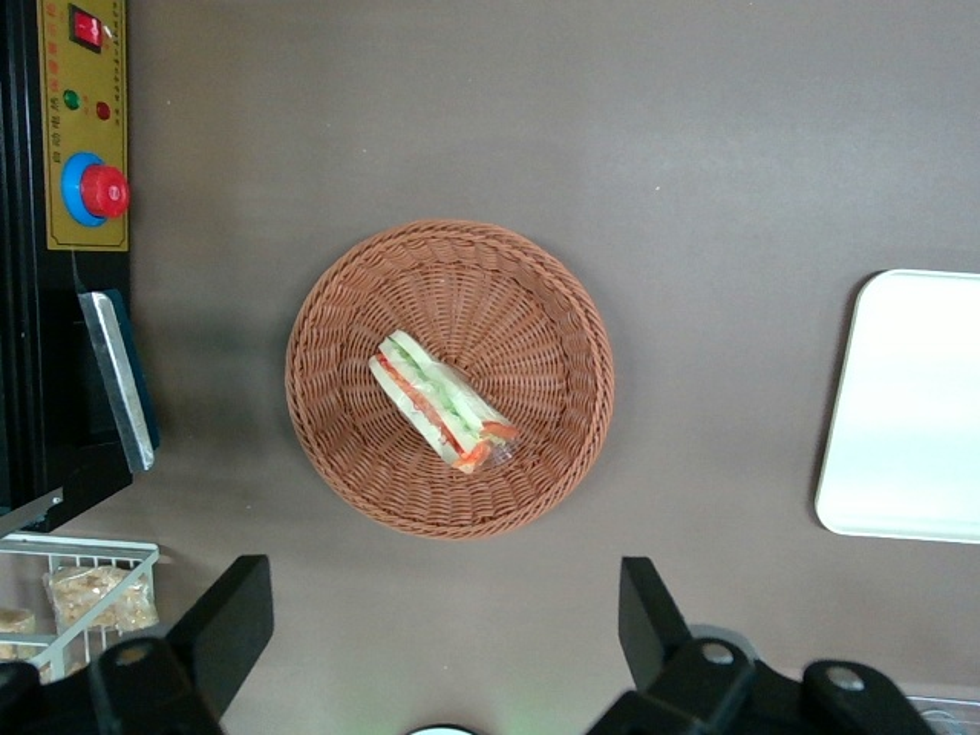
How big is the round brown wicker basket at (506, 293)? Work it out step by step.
True span ~ 29.2 cm
Opposite edges: (285, 380), (613, 380)
Apparent span = 613 - 285 = 328 px
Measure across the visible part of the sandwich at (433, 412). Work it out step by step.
True span ~ 5.5 cm
Opposite edges: (417, 430), (462, 382)
Apparent span = sqrt((462 - 417)**2 + (430 - 382)**2) = 66 px
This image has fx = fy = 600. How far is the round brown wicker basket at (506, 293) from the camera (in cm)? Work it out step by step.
Depth = focal length * true span / apparent span = 600 * 29.2 / 328 = 53.4 cm
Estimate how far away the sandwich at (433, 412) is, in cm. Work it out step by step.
Depth = focal length * true span / apparent span = 600 * 5.5 / 66 = 50.0 cm
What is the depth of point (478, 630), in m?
0.649
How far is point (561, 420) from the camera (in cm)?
57.1
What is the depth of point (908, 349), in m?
0.559
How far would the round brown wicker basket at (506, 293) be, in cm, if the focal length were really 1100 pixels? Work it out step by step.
Depth = focal length * true span / apparent span = 1100 * 29.2 / 328 = 97.9 cm
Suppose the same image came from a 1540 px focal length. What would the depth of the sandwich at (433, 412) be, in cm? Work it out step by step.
Depth = focal length * true span / apparent span = 1540 * 5.5 / 66 = 128.3 cm
